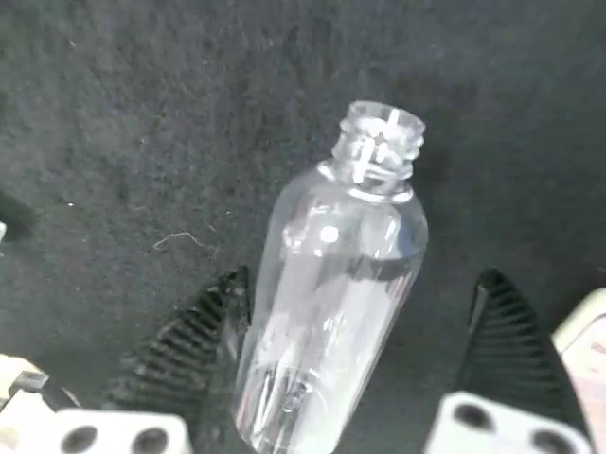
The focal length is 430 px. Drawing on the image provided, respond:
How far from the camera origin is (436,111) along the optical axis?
0.121m

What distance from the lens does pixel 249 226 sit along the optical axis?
142 mm

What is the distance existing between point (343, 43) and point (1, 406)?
0.208 metres

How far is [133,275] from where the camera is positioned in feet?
0.509

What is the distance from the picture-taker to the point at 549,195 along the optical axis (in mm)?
129

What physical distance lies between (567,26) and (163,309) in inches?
6.12

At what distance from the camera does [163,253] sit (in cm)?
14.9

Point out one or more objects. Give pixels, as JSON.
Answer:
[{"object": "open bottle", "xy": [330, 312]}]

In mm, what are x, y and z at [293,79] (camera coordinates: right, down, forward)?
(-5, -42, 121)

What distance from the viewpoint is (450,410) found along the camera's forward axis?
78mm

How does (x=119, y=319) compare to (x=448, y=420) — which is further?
(x=119, y=319)

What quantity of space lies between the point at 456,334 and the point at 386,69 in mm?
96

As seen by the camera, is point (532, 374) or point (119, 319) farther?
point (119, 319)

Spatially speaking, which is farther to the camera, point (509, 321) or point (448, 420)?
point (509, 321)

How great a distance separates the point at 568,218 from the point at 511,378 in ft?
0.225

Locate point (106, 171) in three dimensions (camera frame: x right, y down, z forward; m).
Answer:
(-0.066, -0.018, 0.138)

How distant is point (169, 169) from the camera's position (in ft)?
0.444

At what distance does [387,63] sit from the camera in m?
0.117
